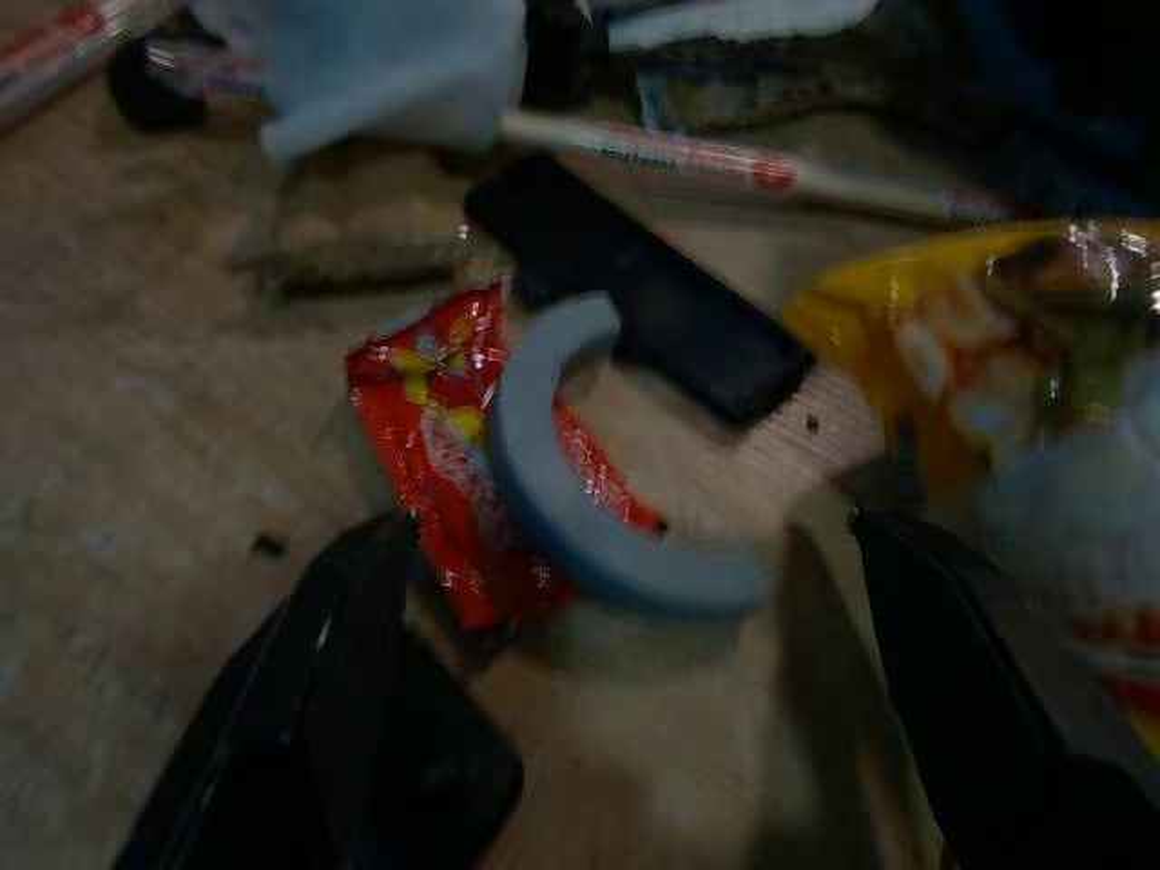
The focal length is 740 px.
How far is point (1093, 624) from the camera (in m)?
0.096
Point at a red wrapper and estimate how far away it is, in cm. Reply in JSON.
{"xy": [461, 457], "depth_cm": 15.0}
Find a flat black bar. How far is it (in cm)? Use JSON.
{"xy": [635, 301], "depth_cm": 18.4}
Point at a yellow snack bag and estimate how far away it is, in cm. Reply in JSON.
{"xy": [986, 354], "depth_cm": 12.7}
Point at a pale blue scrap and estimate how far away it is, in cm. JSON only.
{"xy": [372, 64], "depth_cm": 18.5}
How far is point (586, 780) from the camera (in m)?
0.124
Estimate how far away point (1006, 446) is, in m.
0.123
